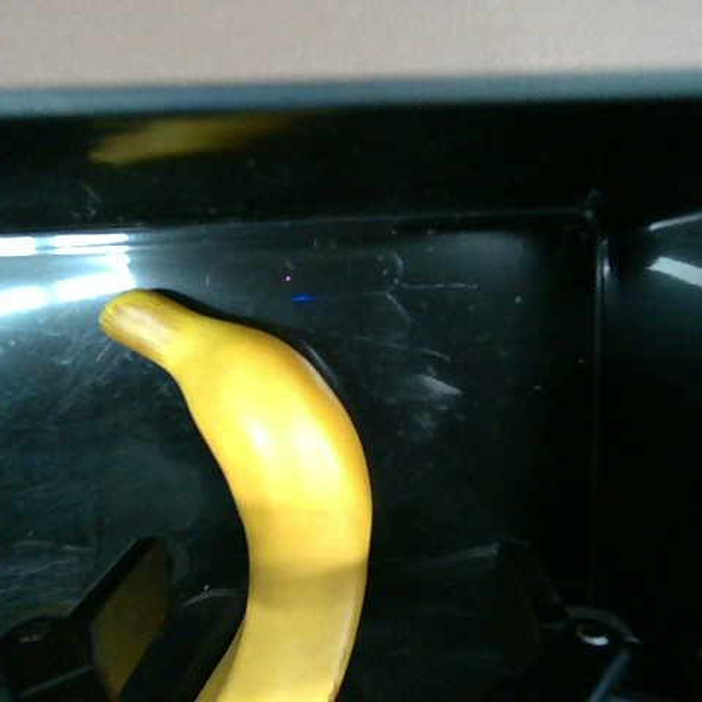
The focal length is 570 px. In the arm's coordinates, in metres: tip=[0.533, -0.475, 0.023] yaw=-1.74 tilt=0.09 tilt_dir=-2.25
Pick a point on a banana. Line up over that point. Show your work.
Banana: pixel (284, 484)
Where the gripper would land: (331, 571)
Error right in the image ≈ -0.011 m
Error up in the image ≈ 0.034 m
Image right, in the arm's axes = (cos(yaw), sin(yaw)) = (cos(-1.74), sin(-1.74)) = (-0.168, -0.986)
Image up, in the arm's axes = (-sin(yaw), cos(yaw)) = (0.986, -0.168)
Move = error right × image right + error up × image up = -0.011 × (-0.168, -0.986) + 0.034 × (0.986, -0.168) = (0.035, 0.005) m
New position = tip + move = (0.533, -0.475) + (0.035, 0.005) = (0.568, -0.470) m
Distance to move = √(0.035² + 0.005²) = 0.035 m
Already lined up (within 0.02 m)? 0.035 ≥ 0.02, so no
